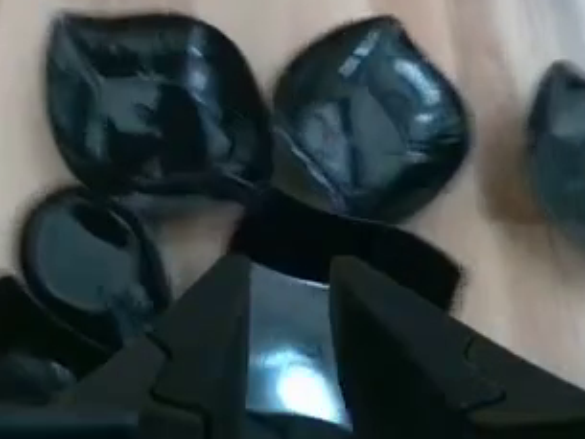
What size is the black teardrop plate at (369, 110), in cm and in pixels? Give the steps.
Real size ≈ 8.0 cm
Opposite edges: (299, 55), (423, 204)
Size in pixels = √((423 − 299)² + (204 − 55)²) = 194 px
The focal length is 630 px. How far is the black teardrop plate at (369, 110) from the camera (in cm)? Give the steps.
Depth = focal length × real size ÷ size in pixels = 630 × 8.0 ÷ 194 = 26.0 cm
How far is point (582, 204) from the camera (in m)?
0.27
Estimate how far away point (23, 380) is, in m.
0.21
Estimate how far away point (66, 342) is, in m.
0.21
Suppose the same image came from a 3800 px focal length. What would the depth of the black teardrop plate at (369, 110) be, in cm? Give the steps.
Depth = focal length × real size ÷ size in pixels = 3800 × 8.0 ÷ 194 = 156.7 cm
